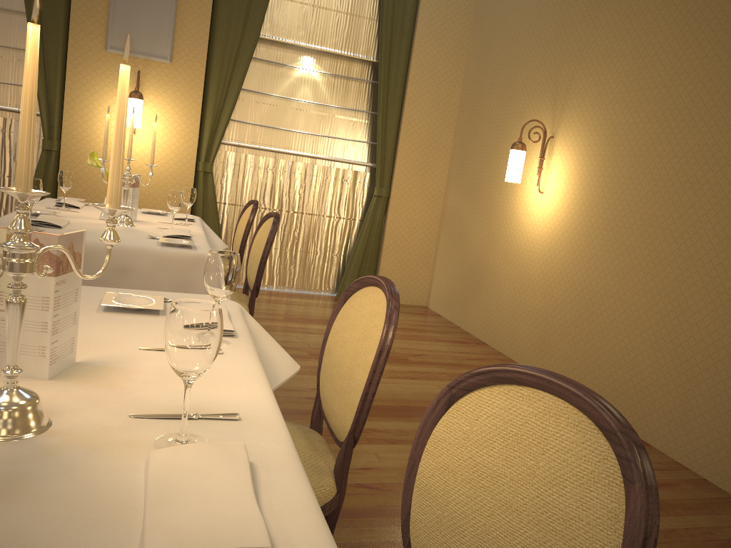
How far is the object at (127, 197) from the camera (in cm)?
368.9
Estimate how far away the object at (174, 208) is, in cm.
349.2
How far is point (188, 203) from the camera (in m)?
3.917
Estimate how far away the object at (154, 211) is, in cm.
428.2
